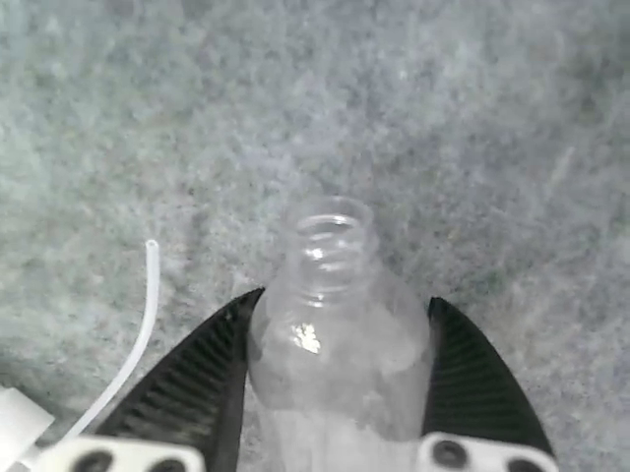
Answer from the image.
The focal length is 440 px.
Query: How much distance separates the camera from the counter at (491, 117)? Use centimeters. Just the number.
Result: 11.3
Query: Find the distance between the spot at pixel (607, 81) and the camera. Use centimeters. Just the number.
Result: 11.0
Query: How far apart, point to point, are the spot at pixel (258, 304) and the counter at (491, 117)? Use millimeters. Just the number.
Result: 78
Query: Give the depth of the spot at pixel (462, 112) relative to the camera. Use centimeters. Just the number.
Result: 11.3
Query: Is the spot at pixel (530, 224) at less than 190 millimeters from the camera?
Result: yes
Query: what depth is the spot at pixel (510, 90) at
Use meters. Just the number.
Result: 0.111
